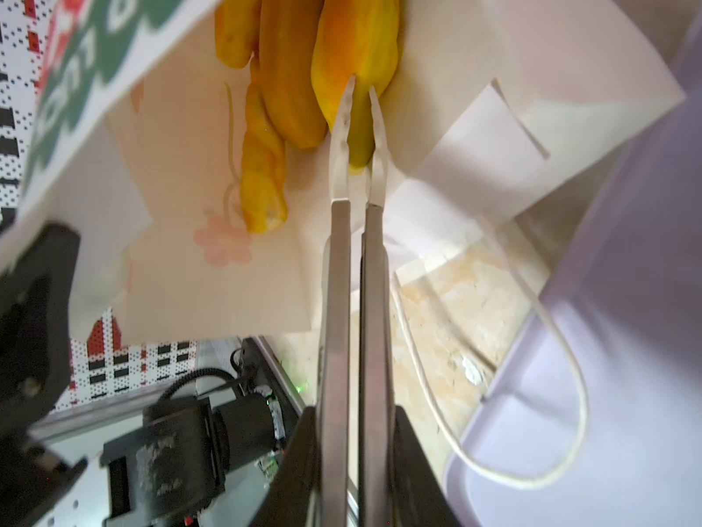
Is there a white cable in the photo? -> Yes, a white cable curves across the lower right part of the view.
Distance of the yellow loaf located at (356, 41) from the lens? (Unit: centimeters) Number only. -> 13.8
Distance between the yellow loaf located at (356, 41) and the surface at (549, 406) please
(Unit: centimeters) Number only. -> 18.2
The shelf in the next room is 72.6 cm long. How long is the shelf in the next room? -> The shelf in the next room is 72.6 cm long.
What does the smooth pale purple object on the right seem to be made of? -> It seems to be made of plastic.
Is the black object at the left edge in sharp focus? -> No, the black object at the left edge looks blurry.
